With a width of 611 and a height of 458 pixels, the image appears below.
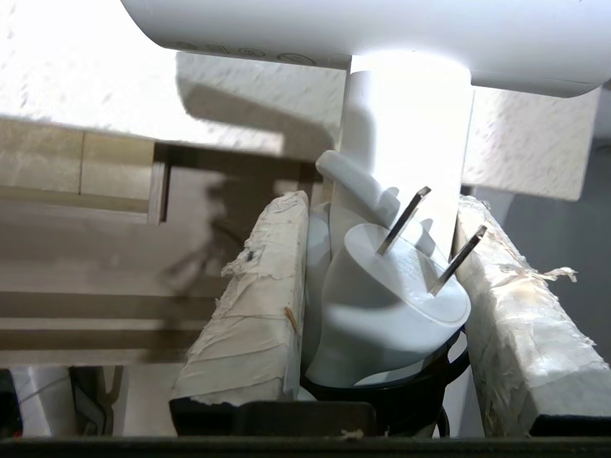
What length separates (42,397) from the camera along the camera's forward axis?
0.791 m

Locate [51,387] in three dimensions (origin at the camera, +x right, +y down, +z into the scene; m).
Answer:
(-0.468, 0.294, 0.795)

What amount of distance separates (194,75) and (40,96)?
7.6 centimetres

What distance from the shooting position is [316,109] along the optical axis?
253 millimetres

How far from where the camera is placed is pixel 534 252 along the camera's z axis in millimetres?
991

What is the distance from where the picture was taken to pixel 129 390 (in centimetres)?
106.6

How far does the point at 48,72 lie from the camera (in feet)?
0.709

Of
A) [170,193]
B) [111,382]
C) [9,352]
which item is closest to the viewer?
[9,352]

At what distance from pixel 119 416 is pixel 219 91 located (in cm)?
109.0

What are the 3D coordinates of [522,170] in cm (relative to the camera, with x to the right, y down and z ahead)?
(16.7, -4.5, 29.9)

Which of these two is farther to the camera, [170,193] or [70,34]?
[170,193]

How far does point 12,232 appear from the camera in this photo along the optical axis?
720 mm

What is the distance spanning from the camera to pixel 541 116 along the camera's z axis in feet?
0.968

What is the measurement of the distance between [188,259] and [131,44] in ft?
1.998

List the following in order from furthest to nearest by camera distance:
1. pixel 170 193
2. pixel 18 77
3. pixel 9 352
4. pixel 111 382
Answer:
1. pixel 111 382
2. pixel 170 193
3. pixel 9 352
4. pixel 18 77

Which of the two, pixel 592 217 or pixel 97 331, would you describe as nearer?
pixel 97 331

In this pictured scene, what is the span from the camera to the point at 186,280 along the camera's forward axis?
2.636ft

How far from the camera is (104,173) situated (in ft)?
3.150

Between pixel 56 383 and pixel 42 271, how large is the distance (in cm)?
22.4

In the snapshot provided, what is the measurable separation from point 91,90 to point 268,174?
58.4cm

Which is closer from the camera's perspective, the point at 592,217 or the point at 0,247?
the point at 0,247

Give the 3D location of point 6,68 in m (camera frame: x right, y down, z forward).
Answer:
(-0.145, -0.078, 0.212)

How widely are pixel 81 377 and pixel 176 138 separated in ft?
2.621
